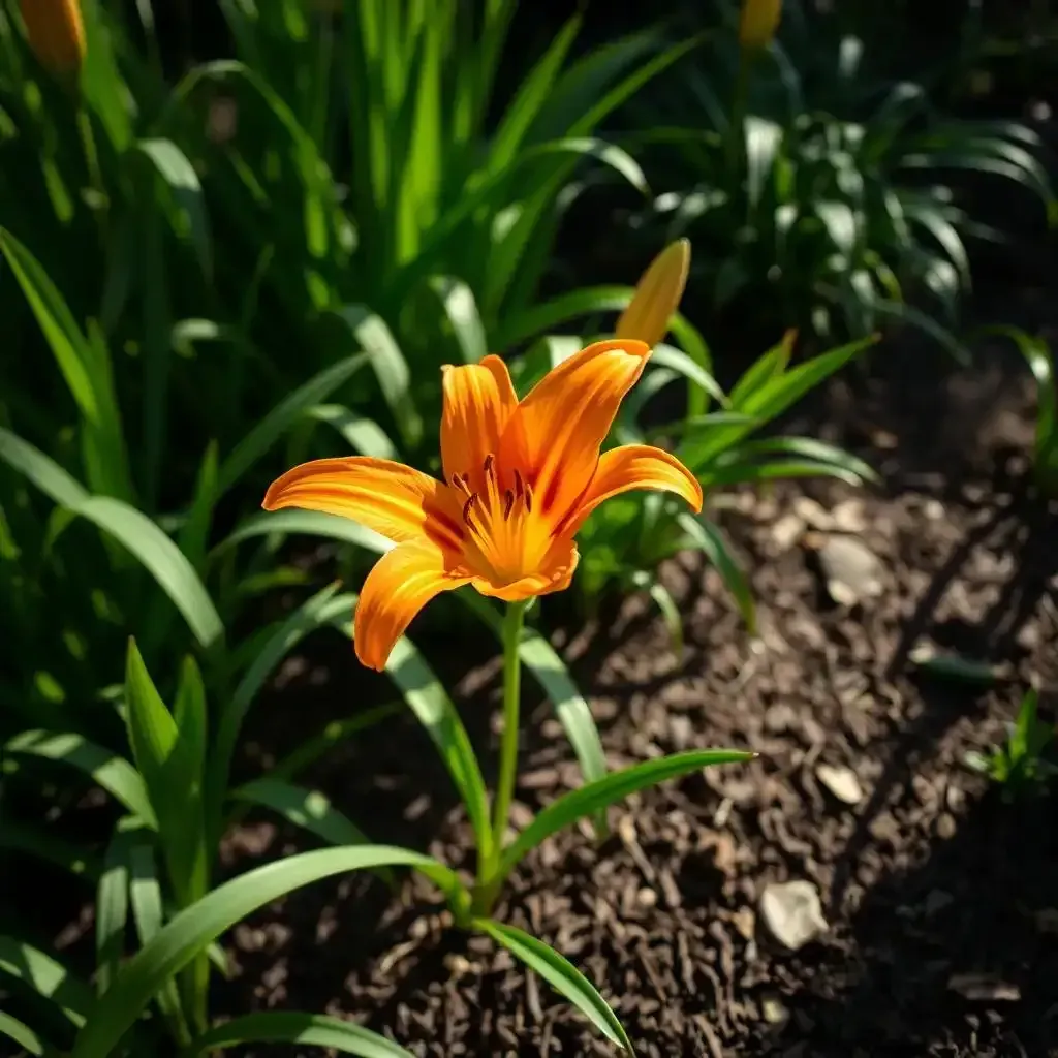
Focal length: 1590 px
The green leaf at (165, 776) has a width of 0.016m.
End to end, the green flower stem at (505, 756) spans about 0.096m.
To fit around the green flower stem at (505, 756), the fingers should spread 0.005m.
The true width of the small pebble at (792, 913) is 0.020m.
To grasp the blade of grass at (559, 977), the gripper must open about 0.008m.
